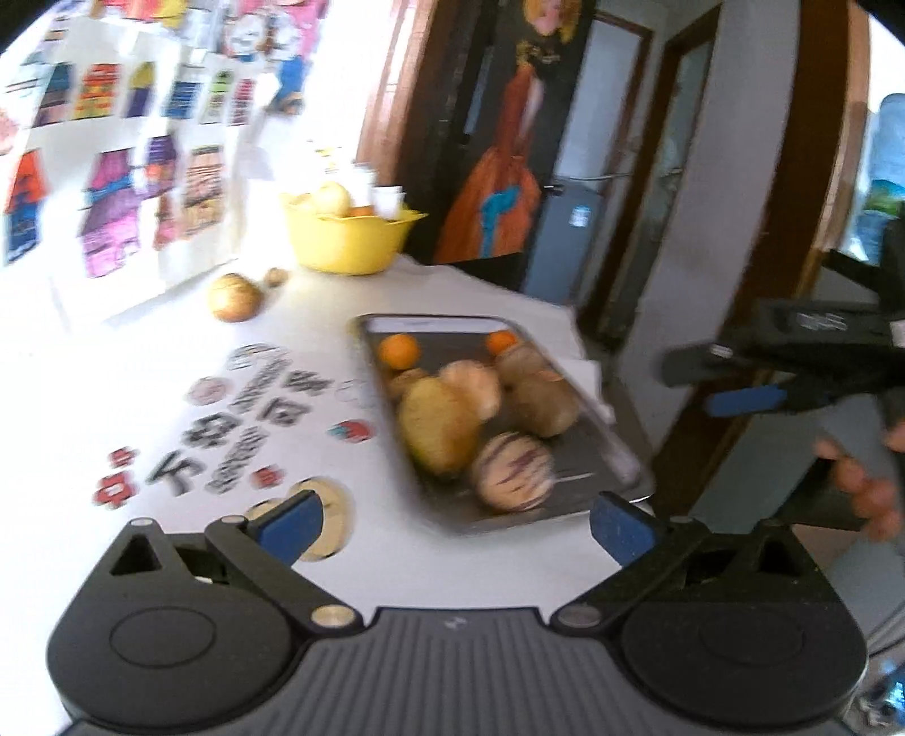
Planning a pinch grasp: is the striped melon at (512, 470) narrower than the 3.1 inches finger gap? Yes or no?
Yes.
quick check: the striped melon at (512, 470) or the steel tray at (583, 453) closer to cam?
The striped melon.
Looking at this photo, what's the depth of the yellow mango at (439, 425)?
10.3 inches.
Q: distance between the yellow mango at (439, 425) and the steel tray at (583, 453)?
5.5 inches.
